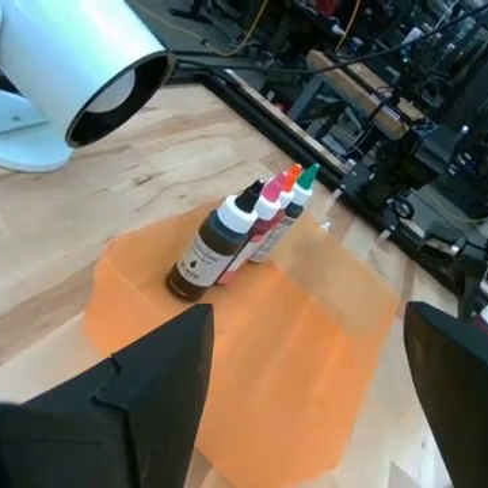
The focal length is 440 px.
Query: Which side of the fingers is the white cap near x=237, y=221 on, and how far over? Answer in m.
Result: left: 0.036 m
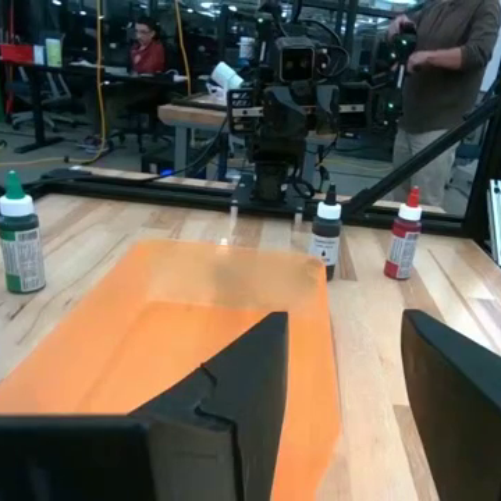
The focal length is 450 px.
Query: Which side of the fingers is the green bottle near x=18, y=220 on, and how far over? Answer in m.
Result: left: 0.296 m
